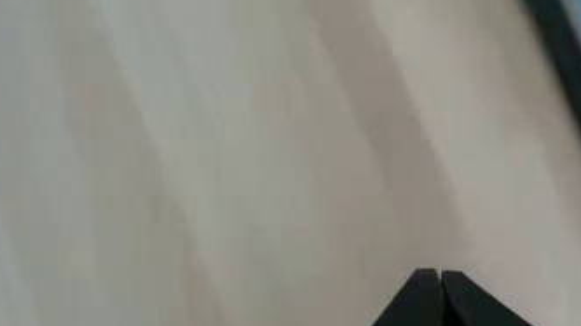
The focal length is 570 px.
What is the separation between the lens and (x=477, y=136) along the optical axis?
367mm

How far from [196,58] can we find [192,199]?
0.183 feet

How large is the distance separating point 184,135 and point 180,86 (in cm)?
1.9

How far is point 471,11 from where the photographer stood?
1.241 feet

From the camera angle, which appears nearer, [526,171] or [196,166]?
[196,166]

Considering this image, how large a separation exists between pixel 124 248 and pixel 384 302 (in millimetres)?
101

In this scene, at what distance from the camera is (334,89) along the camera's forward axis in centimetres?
23.1

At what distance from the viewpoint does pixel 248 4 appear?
238 mm

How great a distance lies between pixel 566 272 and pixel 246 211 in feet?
0.788

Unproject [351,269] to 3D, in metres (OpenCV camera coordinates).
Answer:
(0.024, 0.042, 0.219)

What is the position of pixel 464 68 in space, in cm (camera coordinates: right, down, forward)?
(11.8, -6.4, 37.4)

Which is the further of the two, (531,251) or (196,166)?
(531,251)

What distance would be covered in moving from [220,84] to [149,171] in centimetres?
4.4

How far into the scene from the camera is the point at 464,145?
1.204 feet

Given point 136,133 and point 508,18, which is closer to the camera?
point 136,133

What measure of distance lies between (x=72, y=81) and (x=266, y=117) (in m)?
0.074

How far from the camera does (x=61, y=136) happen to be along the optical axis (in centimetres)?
23.4

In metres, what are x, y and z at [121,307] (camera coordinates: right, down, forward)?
(-0.063, 0.055, 0.224)

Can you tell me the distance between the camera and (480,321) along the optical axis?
0.077m

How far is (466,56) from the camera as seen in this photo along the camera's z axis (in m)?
0.375

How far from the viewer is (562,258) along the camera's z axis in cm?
35.1
